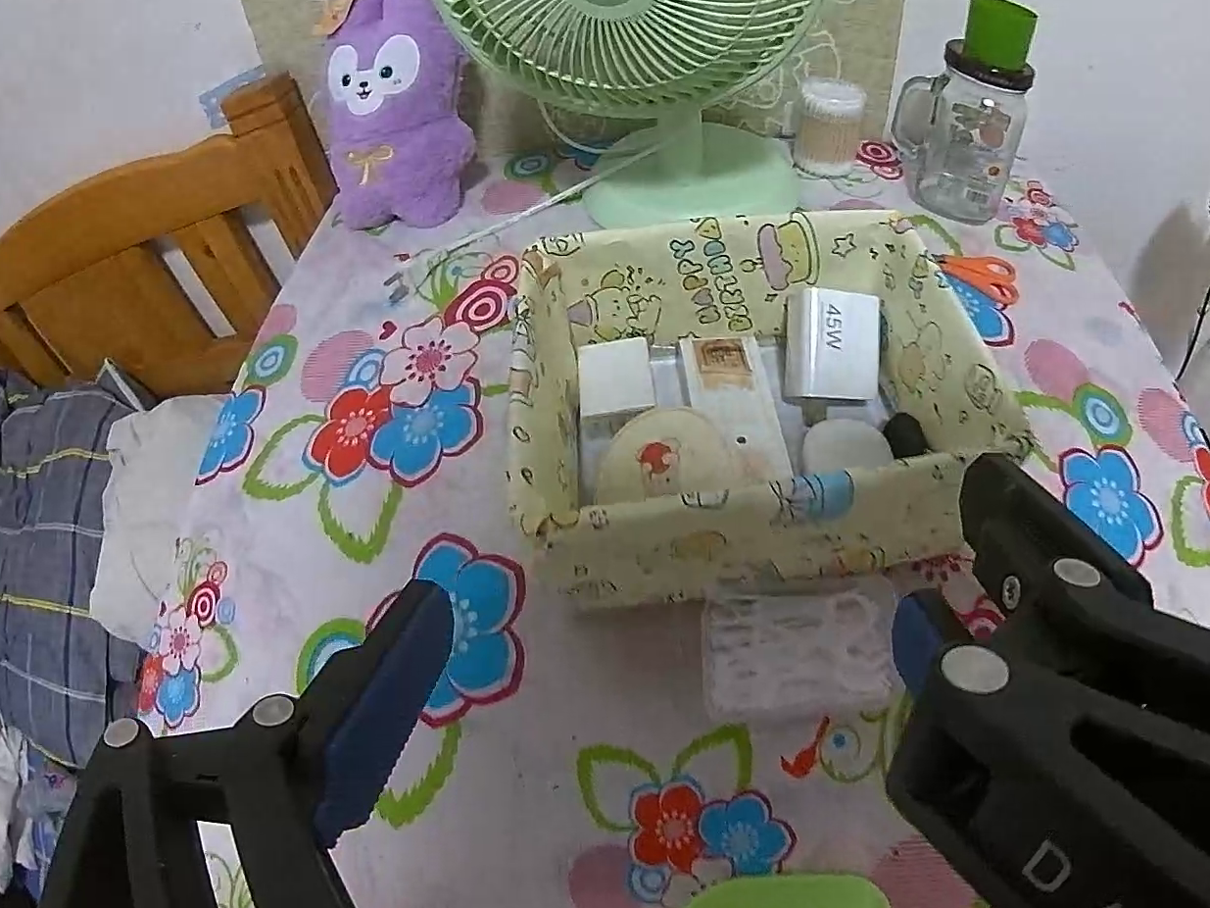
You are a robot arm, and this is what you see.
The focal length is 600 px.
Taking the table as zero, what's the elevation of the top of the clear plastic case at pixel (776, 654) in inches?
0.7 inches

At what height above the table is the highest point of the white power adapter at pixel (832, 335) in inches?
2.6 inches

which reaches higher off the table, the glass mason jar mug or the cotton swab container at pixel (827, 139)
The glass mason jar mug

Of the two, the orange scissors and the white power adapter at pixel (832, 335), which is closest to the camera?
The white power adapter

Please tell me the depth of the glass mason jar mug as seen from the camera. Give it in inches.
14.7 inches

